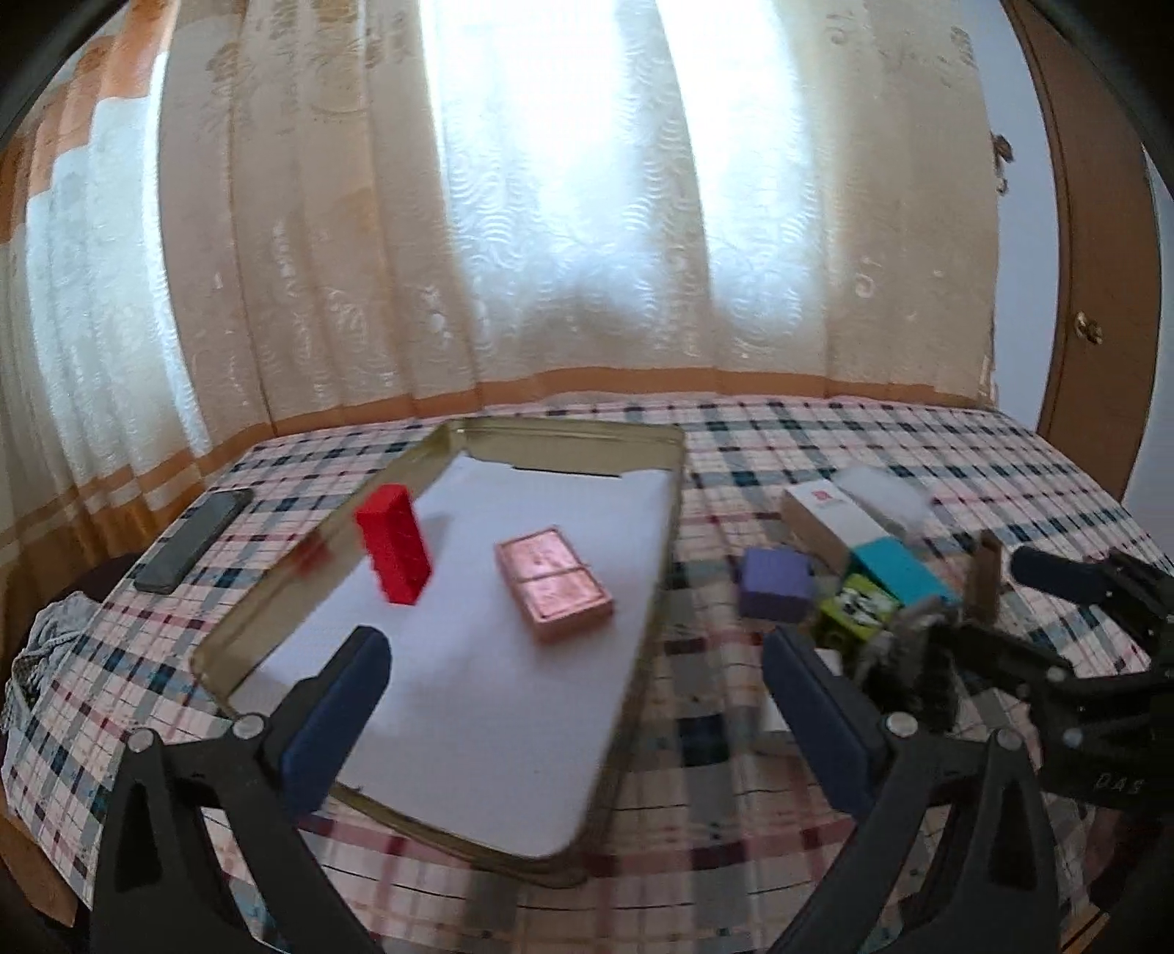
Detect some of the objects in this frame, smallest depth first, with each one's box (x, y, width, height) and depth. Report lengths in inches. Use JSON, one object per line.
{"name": "shallow tray", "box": [192, 418, 493, 467], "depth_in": 6.6}
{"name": "green box", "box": [817, 574, 82, 85], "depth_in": 7.0}
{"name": "red block", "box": [354, 484, 77, 121], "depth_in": 8.4}
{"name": "purple box", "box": [738, 547, 76, 76], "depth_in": 8.5}
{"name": "pink box", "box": [495, 527, 118, 115], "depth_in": 8.6}

